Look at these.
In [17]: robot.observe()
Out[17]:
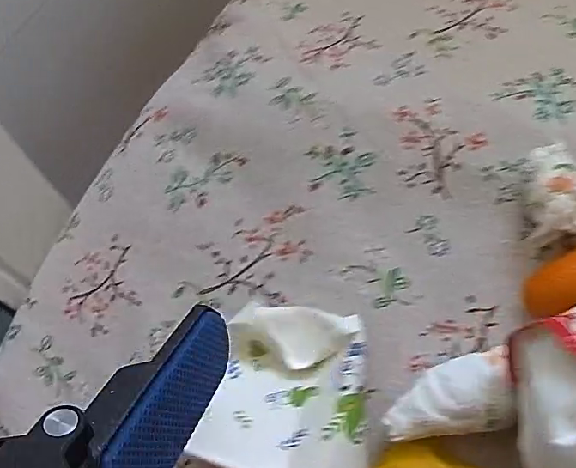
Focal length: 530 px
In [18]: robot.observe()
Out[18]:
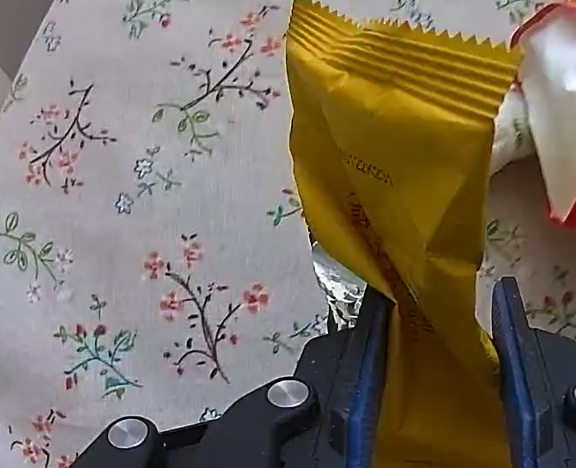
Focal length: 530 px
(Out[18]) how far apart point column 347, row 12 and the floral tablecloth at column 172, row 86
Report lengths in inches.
Around 3.8 inches, point to point.

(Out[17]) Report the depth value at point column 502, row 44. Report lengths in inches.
Roughly 11.8 inches.

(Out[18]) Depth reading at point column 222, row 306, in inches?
Roughly 8.6 inches from the viewpoint.

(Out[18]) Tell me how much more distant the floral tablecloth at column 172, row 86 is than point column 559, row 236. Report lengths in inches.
Around 1.5 inches deeper.

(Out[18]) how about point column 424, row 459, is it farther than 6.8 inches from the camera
Nope.

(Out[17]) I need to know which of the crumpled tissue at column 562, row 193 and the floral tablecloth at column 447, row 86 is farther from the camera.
The floral tablecloth sits farther back.

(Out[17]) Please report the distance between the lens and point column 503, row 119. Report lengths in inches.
Depth: 10.8 inches.

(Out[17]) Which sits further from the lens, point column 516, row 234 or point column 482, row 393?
Farther: point column 516, row 234

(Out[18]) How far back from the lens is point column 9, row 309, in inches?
It's 8.7 inches away.

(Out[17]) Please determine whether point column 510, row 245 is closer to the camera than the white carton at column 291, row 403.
Nope.

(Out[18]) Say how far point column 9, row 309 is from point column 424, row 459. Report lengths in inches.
7.6 inches

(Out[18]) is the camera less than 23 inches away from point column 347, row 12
Yep.

